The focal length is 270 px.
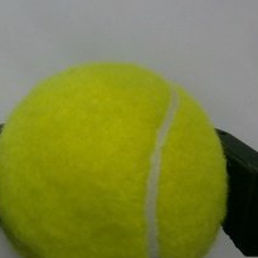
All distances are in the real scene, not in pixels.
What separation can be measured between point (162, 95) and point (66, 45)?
3.65 inches

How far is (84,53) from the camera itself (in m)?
0.143

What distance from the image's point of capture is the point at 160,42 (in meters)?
0.153

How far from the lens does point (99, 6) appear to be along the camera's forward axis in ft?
0.505

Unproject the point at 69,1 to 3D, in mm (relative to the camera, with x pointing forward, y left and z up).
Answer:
(152, 34, 73)

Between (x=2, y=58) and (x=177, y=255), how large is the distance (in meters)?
0.123

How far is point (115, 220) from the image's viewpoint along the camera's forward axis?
0.055 metres

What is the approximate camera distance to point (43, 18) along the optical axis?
5.72 inches

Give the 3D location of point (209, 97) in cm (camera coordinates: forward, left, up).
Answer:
(14.7, -3.9, 1.6)

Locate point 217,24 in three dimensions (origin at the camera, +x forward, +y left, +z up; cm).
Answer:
(16.3, -4.8, 5.8)

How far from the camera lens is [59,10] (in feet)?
0.488

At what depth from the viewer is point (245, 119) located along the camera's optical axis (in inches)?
5.78

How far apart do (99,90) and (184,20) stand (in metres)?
0.116

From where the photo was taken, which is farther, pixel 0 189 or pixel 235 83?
pixel 235 83

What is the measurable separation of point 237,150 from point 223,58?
0.270ft

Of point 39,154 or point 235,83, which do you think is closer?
point 39,154

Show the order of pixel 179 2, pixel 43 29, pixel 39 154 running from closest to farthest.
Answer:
pixel 39 154 → pixel 43 29 → pixel 179 2

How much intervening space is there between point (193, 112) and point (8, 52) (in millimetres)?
108

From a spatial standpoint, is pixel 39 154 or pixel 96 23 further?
pixel 96 23

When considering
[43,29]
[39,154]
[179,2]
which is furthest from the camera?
[179,2]

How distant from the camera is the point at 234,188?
0.085m

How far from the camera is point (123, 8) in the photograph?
156 millimetres
